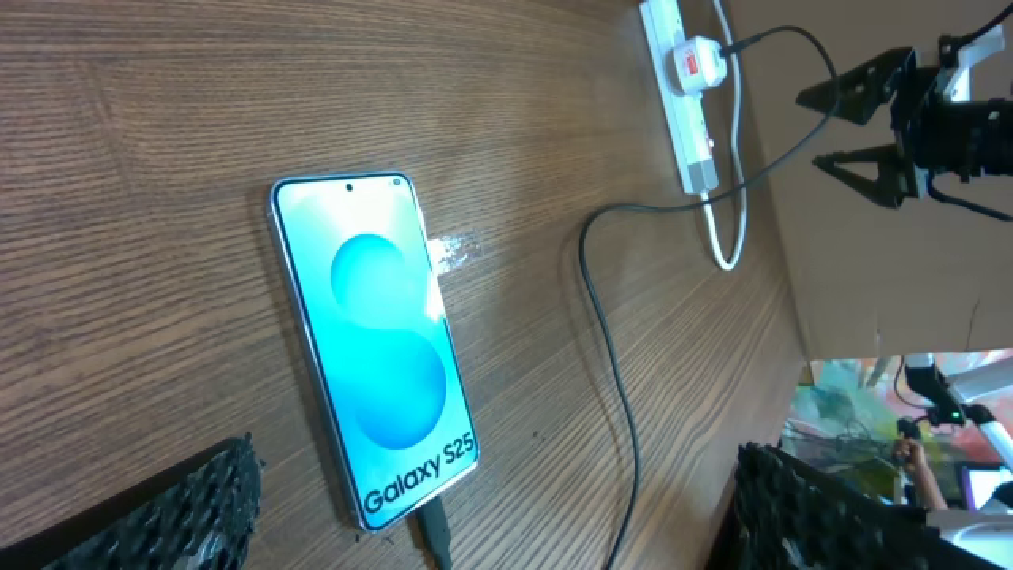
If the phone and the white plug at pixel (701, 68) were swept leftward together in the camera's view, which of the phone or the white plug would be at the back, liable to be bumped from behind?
the white plug
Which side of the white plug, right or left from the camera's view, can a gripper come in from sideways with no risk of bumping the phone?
right
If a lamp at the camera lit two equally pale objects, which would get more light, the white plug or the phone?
the phone
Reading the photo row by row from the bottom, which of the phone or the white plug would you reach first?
the phone
